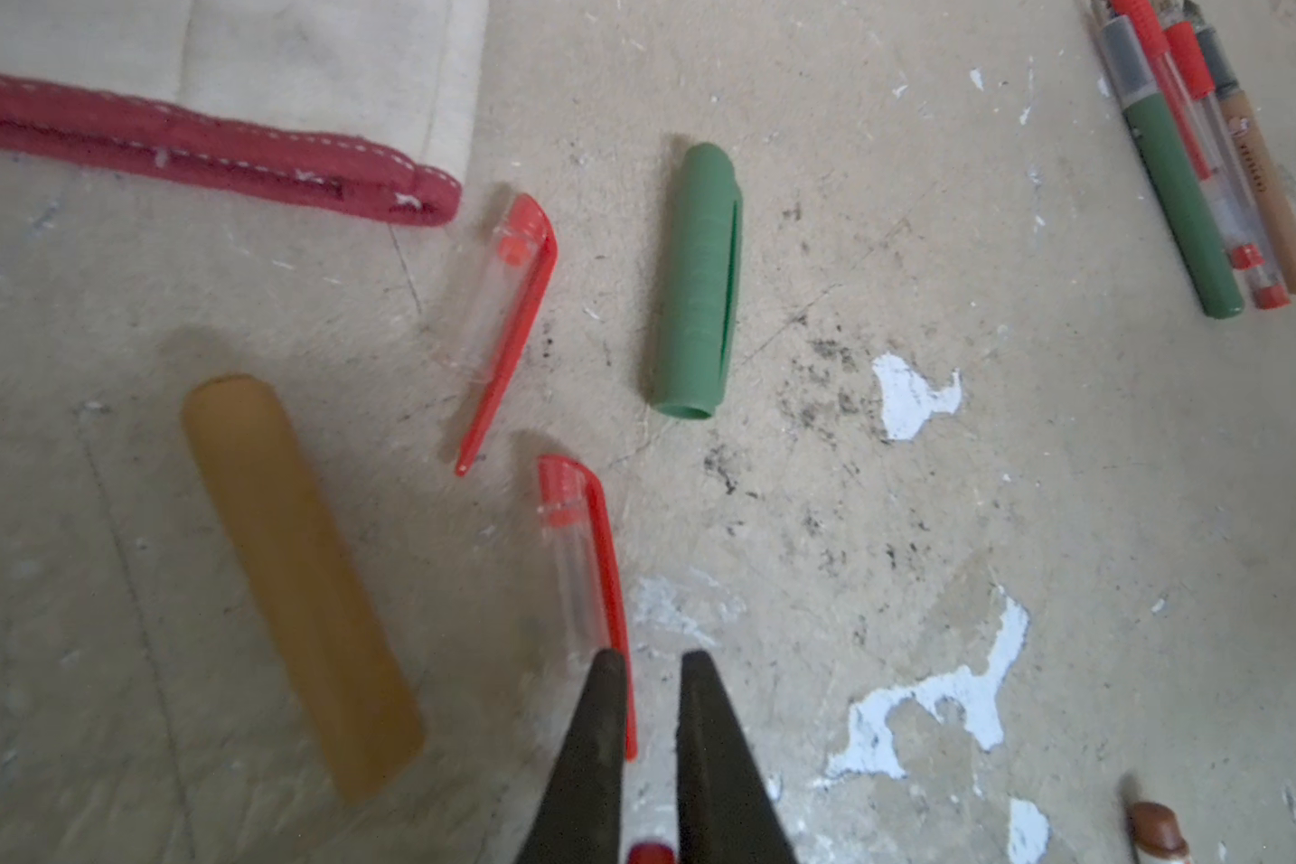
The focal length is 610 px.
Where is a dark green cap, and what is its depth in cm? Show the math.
Pixel: (699, 293)
Endpoints: (664, 278), (735, 285)
Span in pixels = sqrt((735 - 664)^2 + (285 - 278)^2) = 71 px
True span ≈ 1.5 cm
Depth = focal length * true span / span in pixels = 610 * 1.5 / 71 = 12.9 cm
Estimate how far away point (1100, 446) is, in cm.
18.2
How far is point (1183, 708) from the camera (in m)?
0.171
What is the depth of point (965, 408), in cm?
16.4
